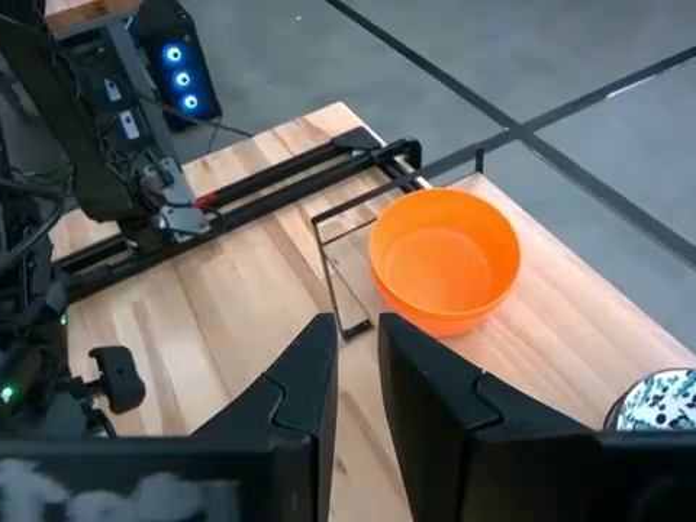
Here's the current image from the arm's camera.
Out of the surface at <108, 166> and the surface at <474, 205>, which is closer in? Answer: The surface at <474, 205> is closer.
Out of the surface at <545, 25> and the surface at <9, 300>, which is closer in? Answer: The surface at <9, 300> is closer.
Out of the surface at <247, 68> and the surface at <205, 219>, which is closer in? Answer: The surface at <205, 219> is closer.
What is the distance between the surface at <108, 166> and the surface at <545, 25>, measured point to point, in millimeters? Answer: About 2977 mm apart.
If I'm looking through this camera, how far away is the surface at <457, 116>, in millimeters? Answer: That's 2296 mm.
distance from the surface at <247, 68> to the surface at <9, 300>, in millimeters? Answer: Around 2670 mm.
